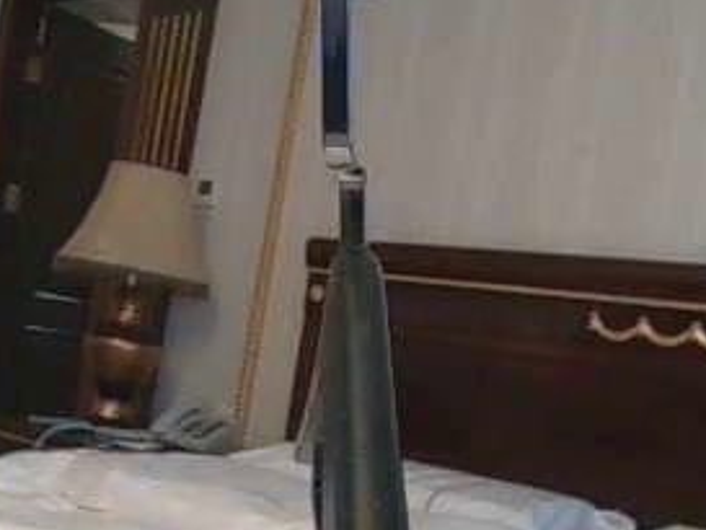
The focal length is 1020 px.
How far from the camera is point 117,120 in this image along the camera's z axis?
12.147ft

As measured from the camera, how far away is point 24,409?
12.442 ft

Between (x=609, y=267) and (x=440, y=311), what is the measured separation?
42.6cm

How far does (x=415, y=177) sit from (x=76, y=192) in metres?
1.638

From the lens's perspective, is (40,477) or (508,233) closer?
(40,477)

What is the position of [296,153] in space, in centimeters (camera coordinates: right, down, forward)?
(-16.0, -30.2, 288.1)

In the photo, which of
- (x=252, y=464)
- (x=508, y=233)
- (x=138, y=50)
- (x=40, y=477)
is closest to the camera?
(x=40, y=477)

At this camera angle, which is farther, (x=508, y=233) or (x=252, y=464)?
(x=508, y=233)

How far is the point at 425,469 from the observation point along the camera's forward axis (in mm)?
2237

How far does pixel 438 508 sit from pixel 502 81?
3.624ft

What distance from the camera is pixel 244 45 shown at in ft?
10.127

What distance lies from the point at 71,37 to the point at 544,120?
2.180 metres

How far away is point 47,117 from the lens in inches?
153.75

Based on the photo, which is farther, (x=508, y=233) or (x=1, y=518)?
(x=508, y=233)

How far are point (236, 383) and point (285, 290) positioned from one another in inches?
11.96

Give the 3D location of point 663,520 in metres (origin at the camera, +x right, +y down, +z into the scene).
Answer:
(0.632, 0.523, 2.055)

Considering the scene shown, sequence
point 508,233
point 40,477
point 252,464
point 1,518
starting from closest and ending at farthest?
point 1,518, point 40,477, point 252,464, point 508,233

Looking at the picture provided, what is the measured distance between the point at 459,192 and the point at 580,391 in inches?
23.95

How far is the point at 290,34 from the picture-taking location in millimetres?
2976

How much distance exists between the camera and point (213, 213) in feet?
9.975

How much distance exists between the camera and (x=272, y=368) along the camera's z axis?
110.18 inches

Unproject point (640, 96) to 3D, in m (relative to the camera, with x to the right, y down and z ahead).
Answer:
(0.627, -0.362, 2.315)

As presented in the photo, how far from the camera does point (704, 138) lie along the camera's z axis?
2210mm
